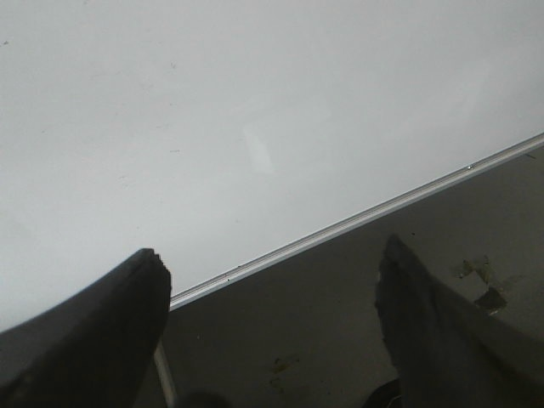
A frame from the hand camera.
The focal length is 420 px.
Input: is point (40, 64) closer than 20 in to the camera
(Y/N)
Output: Y
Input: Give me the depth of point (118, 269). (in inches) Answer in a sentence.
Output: It's 3.9 in away.
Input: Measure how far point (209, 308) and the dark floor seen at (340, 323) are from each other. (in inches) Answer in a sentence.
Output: I get 13.7 in.
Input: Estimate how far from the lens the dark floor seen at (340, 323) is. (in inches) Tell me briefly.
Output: Maybe 42.3 in.
